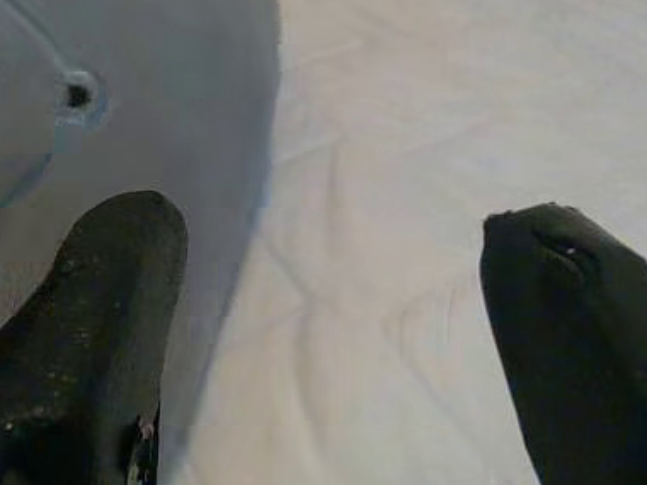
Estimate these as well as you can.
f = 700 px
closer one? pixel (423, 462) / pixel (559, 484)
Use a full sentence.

Looking at pixel (423, 462) and pixel (559, 484), what sits nearer the lens is pixel (559, 484).

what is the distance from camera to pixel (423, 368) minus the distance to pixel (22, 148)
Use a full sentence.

The difference in camera distance, pixel (423, 368) minus pixel (22, 148), is 5.3 in.

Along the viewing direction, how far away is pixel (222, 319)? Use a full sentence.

Measured from the camera, pixel (222, 319) is 13.2 in away.

